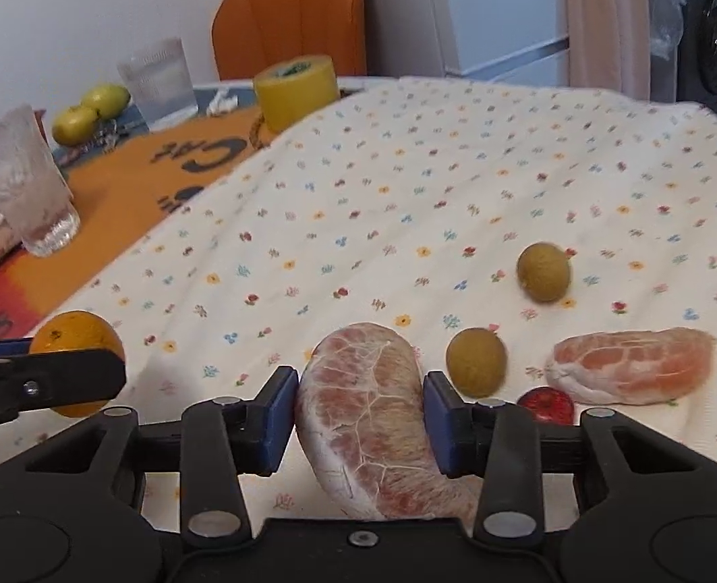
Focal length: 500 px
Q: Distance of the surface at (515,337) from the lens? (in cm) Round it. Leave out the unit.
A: 22
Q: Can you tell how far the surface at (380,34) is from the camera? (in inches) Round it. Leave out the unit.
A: 39
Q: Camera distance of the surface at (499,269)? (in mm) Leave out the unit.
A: 248
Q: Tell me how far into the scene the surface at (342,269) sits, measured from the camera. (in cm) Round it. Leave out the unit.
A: 28
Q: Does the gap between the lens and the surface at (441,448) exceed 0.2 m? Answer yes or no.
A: no
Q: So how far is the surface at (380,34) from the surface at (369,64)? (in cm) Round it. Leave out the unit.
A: 10
